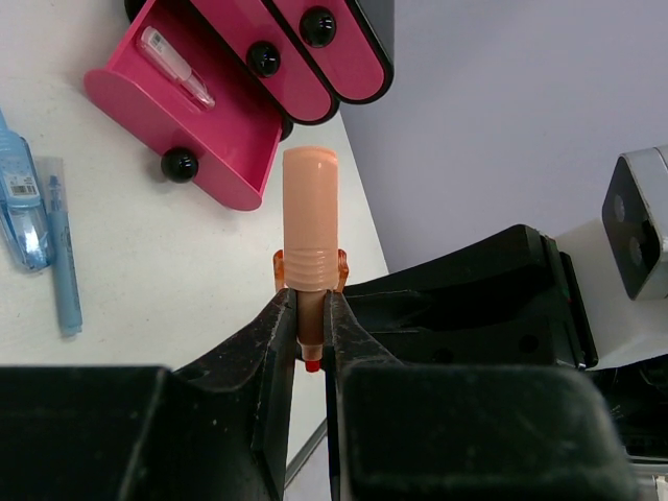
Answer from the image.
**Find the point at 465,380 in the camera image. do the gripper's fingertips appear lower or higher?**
higher

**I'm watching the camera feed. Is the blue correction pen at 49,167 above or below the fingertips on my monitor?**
above

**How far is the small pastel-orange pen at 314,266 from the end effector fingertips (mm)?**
15

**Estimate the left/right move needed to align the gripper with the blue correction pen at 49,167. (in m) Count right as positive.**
-0.18

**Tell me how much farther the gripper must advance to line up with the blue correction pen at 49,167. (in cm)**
13

